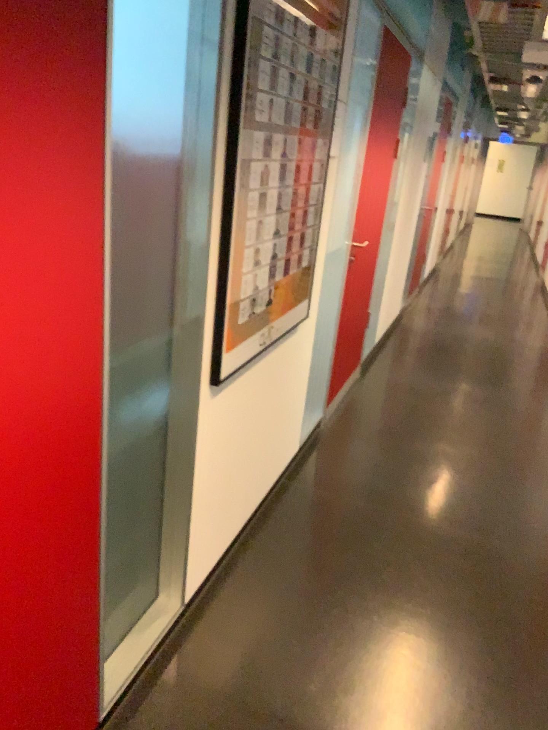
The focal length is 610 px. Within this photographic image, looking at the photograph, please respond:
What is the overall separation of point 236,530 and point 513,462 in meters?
1.76

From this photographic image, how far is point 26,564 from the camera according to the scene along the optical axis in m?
1.14

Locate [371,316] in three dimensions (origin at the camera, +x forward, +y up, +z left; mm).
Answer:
(4664, 309, -749)

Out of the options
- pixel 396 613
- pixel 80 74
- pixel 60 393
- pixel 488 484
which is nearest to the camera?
pixel 80 74

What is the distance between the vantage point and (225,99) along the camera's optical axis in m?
1.51

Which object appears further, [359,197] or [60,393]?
[359,197]

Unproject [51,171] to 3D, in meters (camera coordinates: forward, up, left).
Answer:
(0.99, 0.30, 0.36)

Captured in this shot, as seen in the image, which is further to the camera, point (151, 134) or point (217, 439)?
point (217, 439)

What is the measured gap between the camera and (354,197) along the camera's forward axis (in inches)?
122

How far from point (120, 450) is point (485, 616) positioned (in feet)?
4.81

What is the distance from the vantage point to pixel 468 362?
4961 millimetres

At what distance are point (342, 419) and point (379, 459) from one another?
1.73 ft

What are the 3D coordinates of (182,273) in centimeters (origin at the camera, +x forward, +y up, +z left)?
(162, 22, 24)

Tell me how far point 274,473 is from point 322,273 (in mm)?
963

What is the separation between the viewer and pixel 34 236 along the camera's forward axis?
98 cm

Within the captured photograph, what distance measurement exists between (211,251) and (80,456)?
2.17ft

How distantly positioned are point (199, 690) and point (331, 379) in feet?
7.16

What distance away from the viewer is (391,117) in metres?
3.71

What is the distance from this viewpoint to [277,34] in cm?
170

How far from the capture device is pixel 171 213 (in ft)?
5.20

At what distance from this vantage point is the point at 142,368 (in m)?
1.62

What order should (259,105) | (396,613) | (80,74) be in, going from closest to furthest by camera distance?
(80,74) → (259,105) → (396,613)

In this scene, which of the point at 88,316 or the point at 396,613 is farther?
the point at 396,613
